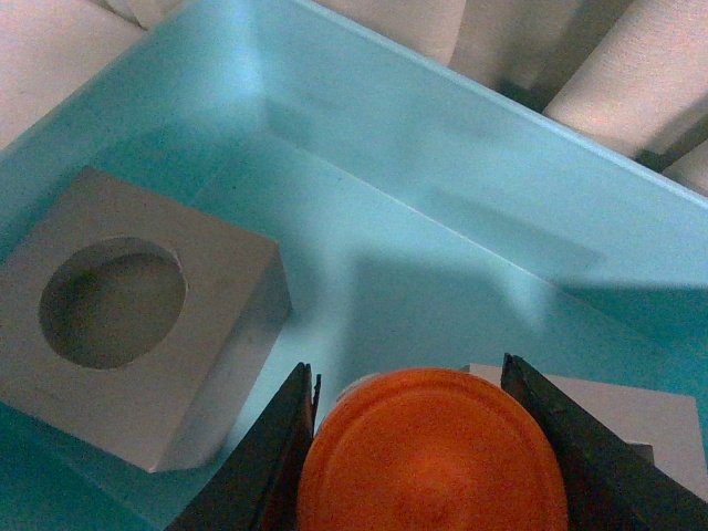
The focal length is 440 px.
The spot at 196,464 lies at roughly 7 in from the camera.
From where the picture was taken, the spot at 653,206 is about 7 in away.
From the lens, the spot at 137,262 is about 7 in away.
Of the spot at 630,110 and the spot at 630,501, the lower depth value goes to the spot at 630,501.
